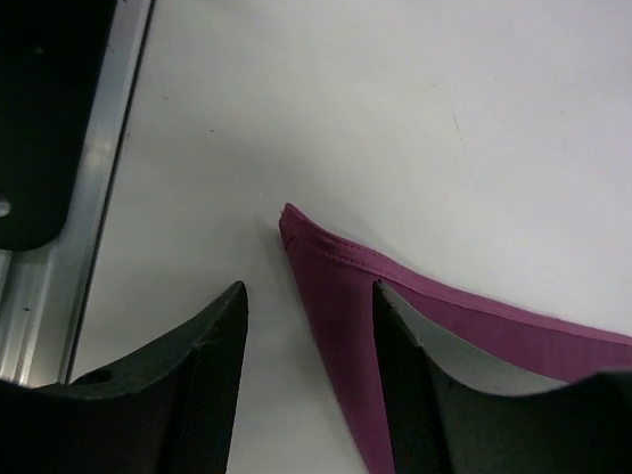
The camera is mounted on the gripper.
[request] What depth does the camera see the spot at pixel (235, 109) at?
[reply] The camera is 15.0 centimeters from the spot at pixel (235, 109).
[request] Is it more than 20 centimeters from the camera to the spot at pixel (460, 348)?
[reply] no
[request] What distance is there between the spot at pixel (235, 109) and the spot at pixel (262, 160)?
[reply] Around 1.9 centimeters, point to point.
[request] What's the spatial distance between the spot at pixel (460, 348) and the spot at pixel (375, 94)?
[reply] I get 13.0 centimeters.
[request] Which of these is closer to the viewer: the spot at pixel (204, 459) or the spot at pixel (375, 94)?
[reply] The spot at pixel (204, 459) is the nearer one.
